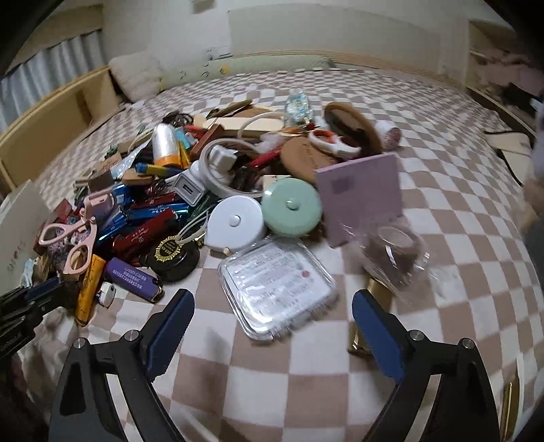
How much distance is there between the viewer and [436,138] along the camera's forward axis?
0.963 ft

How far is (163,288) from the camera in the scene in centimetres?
16.5

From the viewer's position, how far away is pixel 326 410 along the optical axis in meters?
0.09

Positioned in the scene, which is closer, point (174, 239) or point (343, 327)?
point (343, 327)

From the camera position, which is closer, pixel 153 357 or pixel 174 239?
pixel 153 357

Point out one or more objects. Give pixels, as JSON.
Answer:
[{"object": "clear plastic case", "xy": [277, 286]}]

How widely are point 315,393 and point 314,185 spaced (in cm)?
16.5

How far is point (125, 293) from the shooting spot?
0.16 metres

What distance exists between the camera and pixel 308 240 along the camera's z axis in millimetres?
180

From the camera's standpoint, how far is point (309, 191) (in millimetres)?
170

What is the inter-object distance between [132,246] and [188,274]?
0.242 feet

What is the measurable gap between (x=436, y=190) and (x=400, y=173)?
0.183 feet

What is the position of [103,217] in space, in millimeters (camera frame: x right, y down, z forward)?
(-213, -20, 199)

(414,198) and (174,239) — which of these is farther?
(414,198)

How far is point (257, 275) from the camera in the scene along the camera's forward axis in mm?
156

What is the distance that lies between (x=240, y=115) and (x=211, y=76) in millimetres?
776

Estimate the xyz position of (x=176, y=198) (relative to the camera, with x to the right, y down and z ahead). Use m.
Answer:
(-0.107, -0.039, 0.213)

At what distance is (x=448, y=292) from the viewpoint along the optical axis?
0.13 metres
